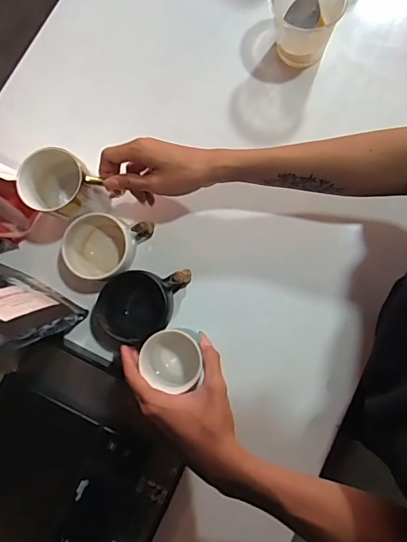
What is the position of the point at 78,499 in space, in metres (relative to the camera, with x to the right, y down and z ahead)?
(-0.121, 0.226, 0.493)

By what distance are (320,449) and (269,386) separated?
85 millimetres

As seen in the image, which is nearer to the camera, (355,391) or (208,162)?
(208,162)

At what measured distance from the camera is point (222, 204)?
54.7 centimetres

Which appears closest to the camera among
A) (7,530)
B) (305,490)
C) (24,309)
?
(305,490)

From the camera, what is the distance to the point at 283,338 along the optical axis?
53.4cm

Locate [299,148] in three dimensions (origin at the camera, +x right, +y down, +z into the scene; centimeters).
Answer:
(10.4, -13.4, 45.0)

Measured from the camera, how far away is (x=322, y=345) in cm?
52.6

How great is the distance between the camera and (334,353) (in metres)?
0.52

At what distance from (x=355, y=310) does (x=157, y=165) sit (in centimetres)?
28.8

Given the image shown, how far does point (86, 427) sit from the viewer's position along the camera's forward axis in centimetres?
49.5

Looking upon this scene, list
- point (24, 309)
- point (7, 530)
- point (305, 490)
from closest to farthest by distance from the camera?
point (305, 490) < point (24, 309) < point (7, 530)

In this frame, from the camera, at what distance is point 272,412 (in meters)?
0.52

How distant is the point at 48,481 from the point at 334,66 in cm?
57.9

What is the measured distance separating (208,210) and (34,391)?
10.85 inches

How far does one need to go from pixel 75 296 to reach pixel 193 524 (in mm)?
290

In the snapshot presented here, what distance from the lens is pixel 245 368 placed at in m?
0.53

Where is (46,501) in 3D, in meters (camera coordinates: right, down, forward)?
(-0.154, 0.228, 0.497)

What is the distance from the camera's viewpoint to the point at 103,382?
0.52m

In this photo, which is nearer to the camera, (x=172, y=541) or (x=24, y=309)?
(x=24, y=309)

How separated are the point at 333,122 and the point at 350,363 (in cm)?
30.9

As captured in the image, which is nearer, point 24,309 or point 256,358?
point 24,309

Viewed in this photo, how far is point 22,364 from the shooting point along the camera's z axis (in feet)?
1.69
